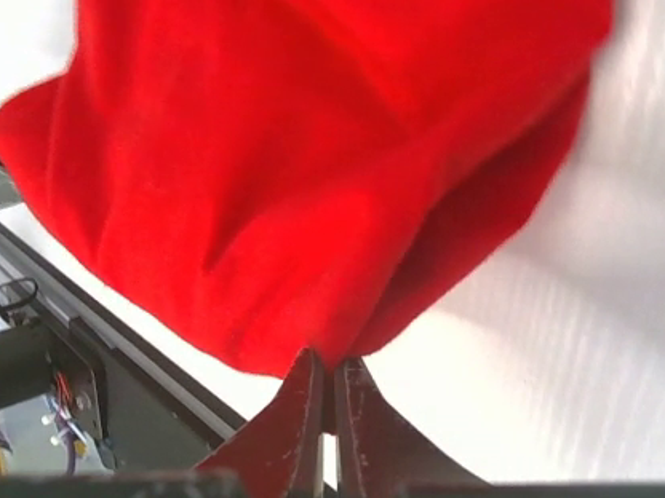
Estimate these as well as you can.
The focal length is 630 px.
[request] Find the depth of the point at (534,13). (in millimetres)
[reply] 154 mm.
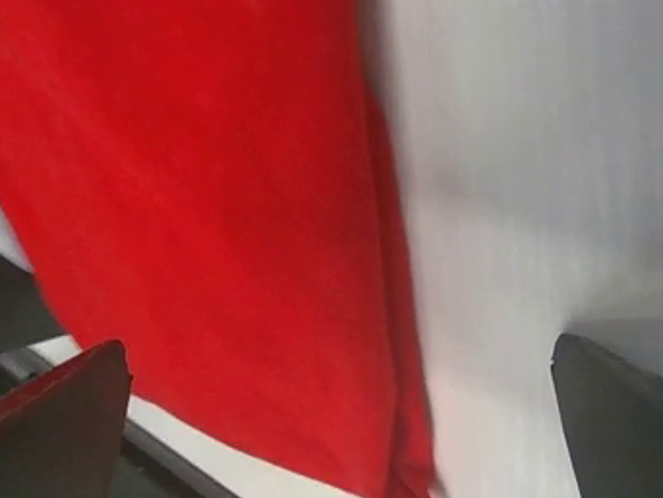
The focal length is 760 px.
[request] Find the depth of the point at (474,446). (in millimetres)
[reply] 186 mm.
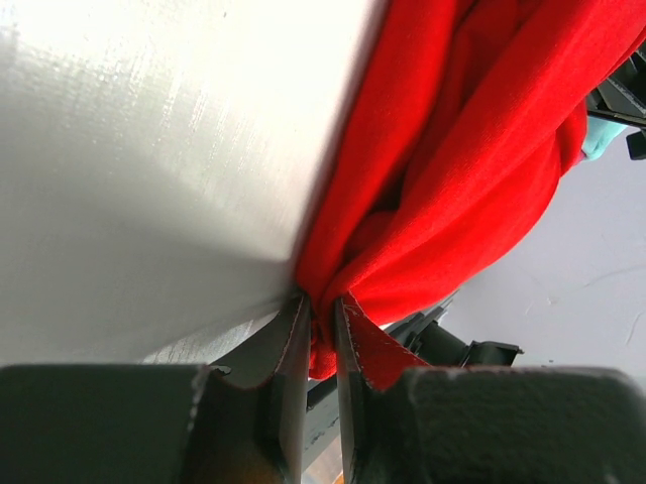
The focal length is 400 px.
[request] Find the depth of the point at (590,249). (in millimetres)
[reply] 760 mm.
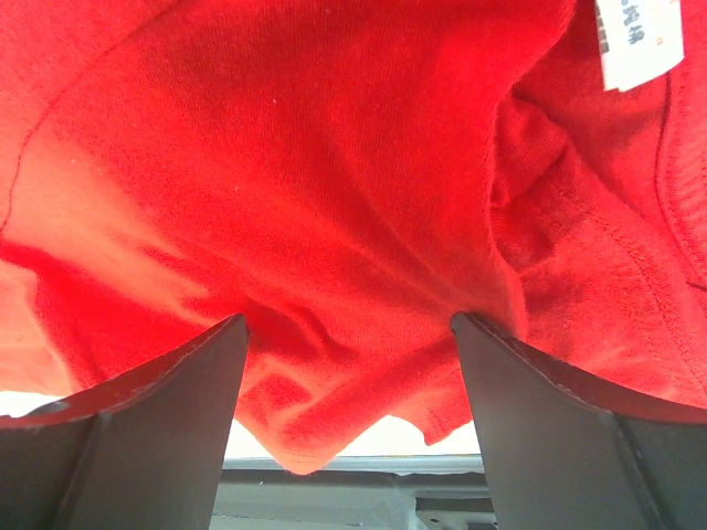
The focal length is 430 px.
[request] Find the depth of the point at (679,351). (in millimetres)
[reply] 124 mm.
